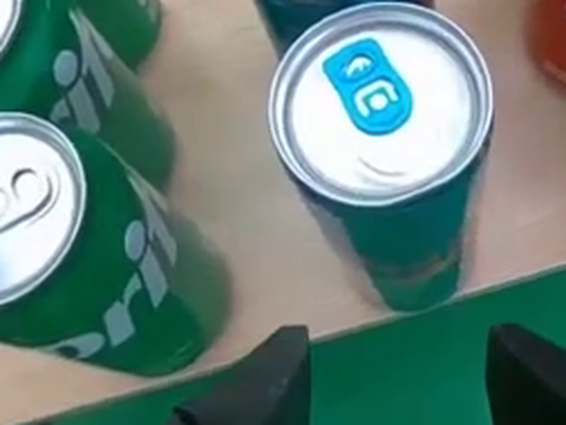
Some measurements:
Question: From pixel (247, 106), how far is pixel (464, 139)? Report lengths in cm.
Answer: Around 18.3 centimetres, point to point.

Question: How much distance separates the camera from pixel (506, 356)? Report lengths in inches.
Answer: I'd estimate 3.7 inches.

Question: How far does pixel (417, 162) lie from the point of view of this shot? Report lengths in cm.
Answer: Roughly 16.5 centimetres.

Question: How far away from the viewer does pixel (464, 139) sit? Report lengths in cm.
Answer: Maybe 16.3 centimetres.

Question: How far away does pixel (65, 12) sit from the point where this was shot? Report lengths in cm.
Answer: Maybe 23.0 centimetres.

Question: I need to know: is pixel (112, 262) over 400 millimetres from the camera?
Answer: no

